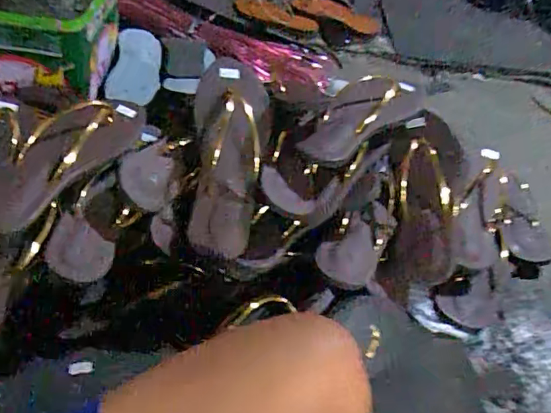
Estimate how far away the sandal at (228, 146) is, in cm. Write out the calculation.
Edge pixels: (236, 60), (223, 258)
Actual size: about 25.7 cm
Size in the image = sqrt((236 - 223)^2 + (258 - 60)^2) = 198 px
Focal length: about 510 px
Depth = focal length * actual size / size in the image = 510 * 25.7 / 198 = 66.2 cm
